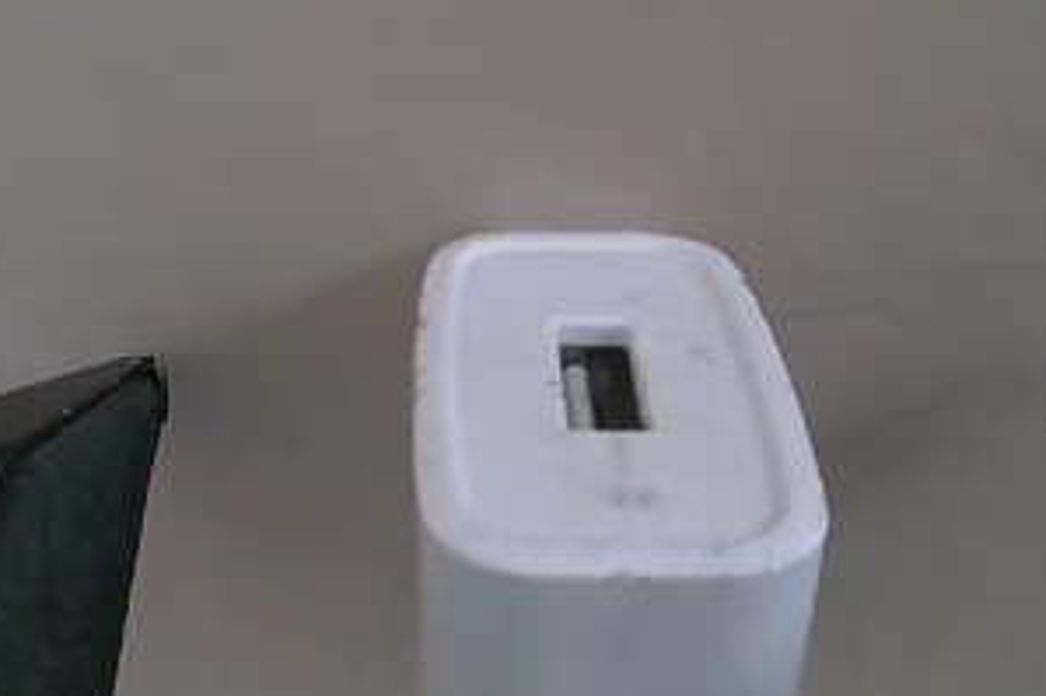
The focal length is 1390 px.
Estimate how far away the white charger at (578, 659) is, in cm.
8.4
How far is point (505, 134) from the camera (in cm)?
10.2
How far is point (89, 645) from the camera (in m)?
0.09
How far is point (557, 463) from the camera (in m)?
0.08
